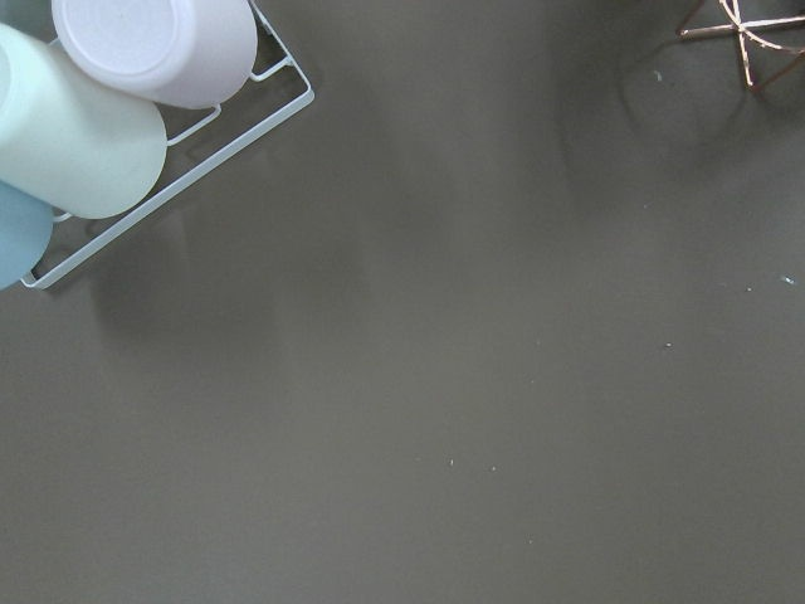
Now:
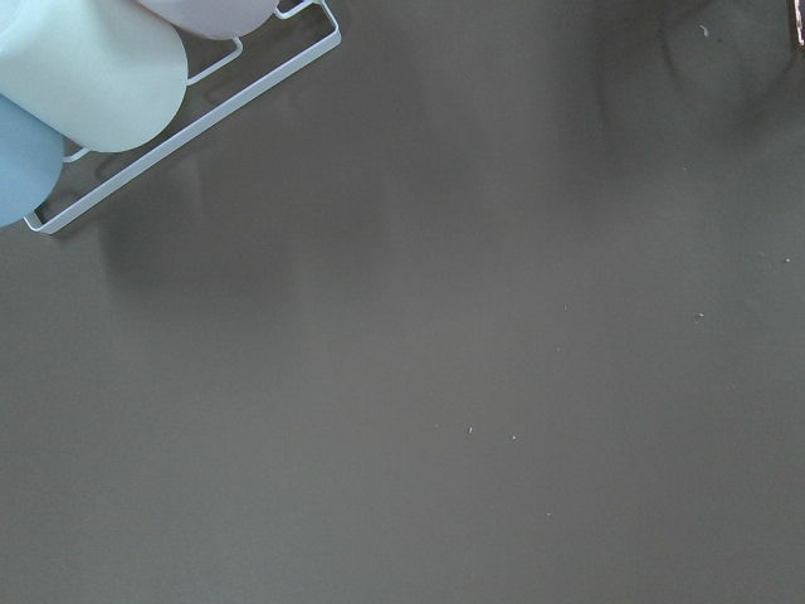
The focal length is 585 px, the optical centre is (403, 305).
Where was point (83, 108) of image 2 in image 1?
[68, 183]
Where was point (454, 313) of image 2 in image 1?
[431, 352]
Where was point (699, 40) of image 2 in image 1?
[654, 85]
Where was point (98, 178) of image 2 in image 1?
[88, 234]
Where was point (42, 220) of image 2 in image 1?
[36, 277]
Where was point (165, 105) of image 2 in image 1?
[146, 173]
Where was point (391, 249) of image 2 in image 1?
[369, 293]
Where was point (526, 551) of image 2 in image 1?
[509, 580]
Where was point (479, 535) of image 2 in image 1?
[463, 566]
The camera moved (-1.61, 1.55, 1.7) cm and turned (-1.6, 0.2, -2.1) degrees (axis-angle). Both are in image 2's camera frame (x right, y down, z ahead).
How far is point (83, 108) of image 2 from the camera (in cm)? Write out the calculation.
Match in image 1: (68, 183)
Lens distortion: small
Corrected for the turn = (68, 183) rotated by (1.6, -0.2, 2.1) degrees = (68, 153)
Disparity in y = 153 − 108 = 45 px
Pixels from centre = 153 − 305 = -152 px
Depth = (focal length × move down − pixels from centre × move ahead) ÷ disparity = (585 × 1.55 − (-152) × 1.7) ÷ 45 = (906.75 − (-258.4)) ÷ 45 = 1165.15 ÷ 45 = 25.9 cm
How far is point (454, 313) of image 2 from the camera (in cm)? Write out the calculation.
Match in image 1: (431, 352)
Lens distortion: small
Corrected for the turn = (431, 352) rotated by (1.6, -0.2, 2.1) degrees = (427, 337)
Disparity in x = 427 − 454 = -27 px
Pixels from centre = 427 − 403 = 24 px
Depth = (focal length × move right − pixels from centre × move ahead) ÷ disparity = (585 × (-1.61) − 24 × 1.7) ÷ (-27) = (-941.85 − 40.8) ÷ (-27) = -982.65 ÷ (-27) = 36.4 cm
